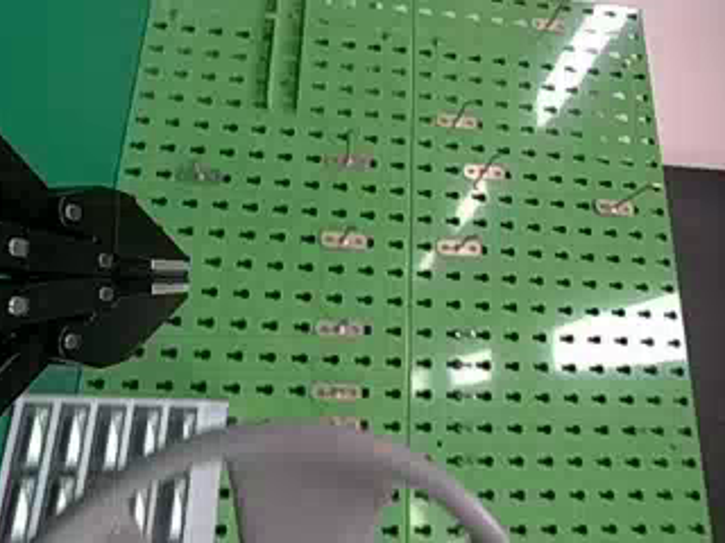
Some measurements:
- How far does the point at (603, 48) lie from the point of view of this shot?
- 98.7 cm
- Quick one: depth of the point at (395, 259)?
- 83.0 cm
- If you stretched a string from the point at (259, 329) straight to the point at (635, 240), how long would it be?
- 68.8 cm
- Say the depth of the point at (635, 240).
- 87.6 cm
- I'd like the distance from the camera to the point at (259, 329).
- 78.1 cm
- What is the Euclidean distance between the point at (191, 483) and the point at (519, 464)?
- 49.6 cm
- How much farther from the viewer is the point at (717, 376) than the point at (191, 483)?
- 30.3 cm
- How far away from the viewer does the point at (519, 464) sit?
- 76.9 cm
